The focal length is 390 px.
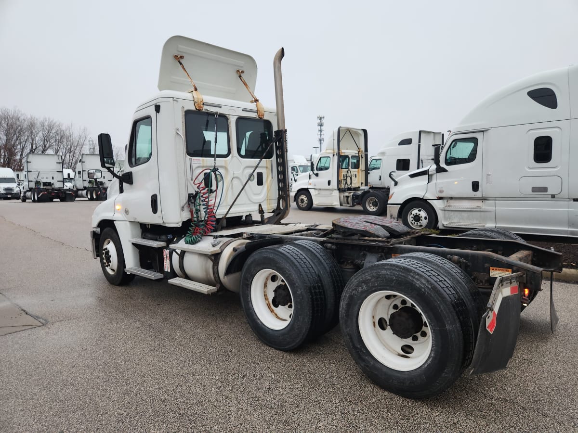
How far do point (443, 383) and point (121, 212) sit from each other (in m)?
4.67

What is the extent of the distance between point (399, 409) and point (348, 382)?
1.54 feet

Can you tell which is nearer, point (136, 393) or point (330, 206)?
point (136, 393)

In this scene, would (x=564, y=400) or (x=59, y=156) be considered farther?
(x=59, y=156)

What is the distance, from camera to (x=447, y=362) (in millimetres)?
2500

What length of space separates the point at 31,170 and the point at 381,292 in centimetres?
3326

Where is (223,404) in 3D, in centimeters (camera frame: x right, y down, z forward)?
(-46, 133, 276)

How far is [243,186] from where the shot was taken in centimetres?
539

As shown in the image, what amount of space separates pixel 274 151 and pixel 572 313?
4.26 meters

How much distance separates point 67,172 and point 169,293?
48.9m

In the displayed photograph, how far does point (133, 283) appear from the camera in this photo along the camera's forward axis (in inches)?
241

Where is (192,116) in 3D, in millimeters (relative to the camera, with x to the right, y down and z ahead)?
(-1213, -1262, 4941)

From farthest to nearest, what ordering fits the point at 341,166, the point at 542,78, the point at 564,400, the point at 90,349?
the point at 341,166 > the point at 542,78 > the point at 90,349 > the point at 564,400

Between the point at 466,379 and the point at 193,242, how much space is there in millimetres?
3209

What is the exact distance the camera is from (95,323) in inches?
174

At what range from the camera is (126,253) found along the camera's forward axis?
18.2 ft

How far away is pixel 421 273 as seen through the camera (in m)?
2.66

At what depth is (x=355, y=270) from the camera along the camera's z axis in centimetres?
371

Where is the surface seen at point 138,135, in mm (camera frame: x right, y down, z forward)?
(-2029, -1094, 5277)

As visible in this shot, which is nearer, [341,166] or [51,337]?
[51,337]

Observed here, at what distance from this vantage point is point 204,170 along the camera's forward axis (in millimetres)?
5023

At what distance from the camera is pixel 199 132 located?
500 cm

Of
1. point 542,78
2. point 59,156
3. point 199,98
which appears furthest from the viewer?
point 59,156
